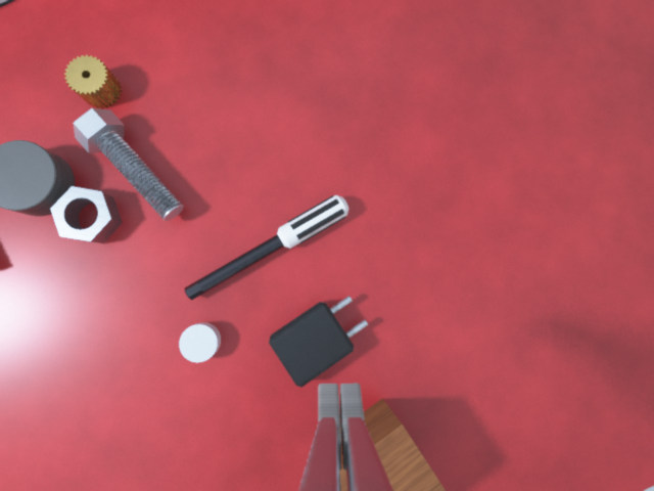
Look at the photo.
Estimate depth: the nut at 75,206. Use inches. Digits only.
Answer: 9.9
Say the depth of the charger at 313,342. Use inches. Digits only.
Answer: 9.7
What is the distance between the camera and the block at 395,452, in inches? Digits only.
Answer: 8.5
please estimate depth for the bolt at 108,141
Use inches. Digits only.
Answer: 9.7
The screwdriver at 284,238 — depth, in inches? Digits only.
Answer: 10.1
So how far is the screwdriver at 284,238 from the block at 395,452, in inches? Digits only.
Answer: 5.6
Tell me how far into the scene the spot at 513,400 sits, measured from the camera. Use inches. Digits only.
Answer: 10.8
